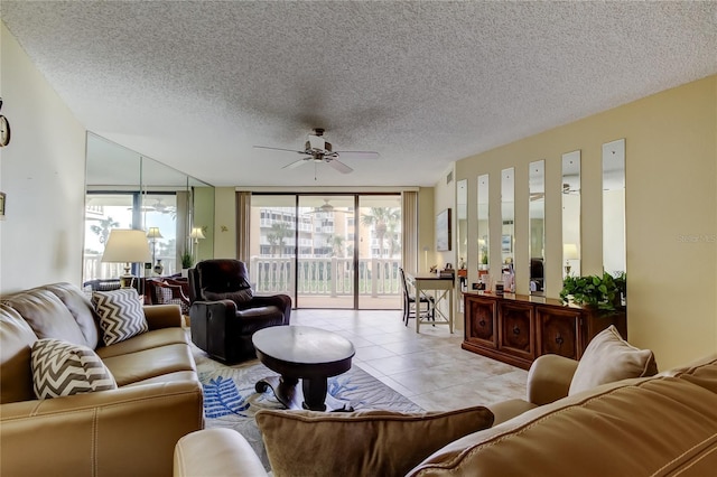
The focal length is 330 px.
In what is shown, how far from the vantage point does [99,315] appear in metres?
2.37

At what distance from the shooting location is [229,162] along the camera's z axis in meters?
4.68

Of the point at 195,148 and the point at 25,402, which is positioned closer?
the point at 25,402

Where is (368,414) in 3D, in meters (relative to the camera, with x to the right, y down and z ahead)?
(0.02, 0.35, 0.66)

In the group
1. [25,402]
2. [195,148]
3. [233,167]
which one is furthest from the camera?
[233,167]

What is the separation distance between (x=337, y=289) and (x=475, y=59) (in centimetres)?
563

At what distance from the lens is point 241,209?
6.44 meters

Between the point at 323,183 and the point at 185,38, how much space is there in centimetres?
409

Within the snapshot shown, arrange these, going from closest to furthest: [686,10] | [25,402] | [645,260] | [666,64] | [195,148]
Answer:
1. [25,402]
2. [686,10]
3. [666,64]
4. [645,260]
5. [195,148]

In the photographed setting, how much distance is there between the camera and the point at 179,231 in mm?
5375

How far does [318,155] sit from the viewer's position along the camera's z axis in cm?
316

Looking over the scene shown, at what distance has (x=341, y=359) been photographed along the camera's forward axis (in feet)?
6.86

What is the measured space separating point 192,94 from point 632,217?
366 cm

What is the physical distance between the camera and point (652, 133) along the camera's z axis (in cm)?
264

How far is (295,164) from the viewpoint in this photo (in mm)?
3488

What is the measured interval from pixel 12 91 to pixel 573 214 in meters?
4.32

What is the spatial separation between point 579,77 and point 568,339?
2115 millimetres

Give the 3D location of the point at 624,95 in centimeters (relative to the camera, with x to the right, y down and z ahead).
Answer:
(209, -112, 262)

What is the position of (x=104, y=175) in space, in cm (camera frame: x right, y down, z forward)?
(-278, -69, 365)

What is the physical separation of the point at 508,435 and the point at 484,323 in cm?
348

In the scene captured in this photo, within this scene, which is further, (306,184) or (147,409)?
(306,184)

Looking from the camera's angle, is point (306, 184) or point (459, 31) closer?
point (459, 31)

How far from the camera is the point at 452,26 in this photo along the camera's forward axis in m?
1.75
